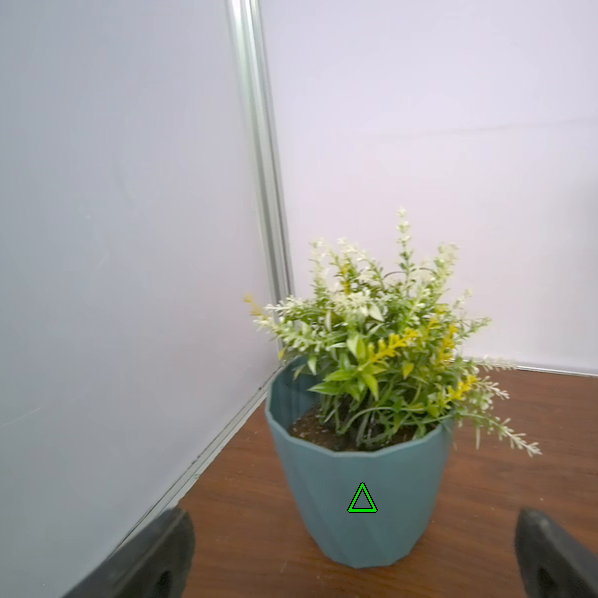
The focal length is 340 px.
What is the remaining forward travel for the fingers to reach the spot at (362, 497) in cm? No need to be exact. 7
